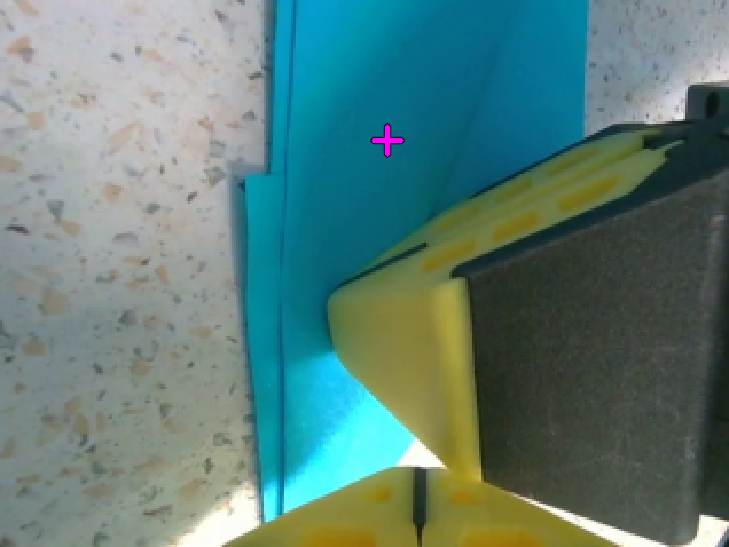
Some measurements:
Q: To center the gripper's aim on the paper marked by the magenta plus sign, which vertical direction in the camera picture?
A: up
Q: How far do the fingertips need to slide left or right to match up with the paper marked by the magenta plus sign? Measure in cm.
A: left by 0.7cm
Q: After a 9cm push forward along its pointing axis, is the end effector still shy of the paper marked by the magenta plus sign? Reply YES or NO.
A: NO
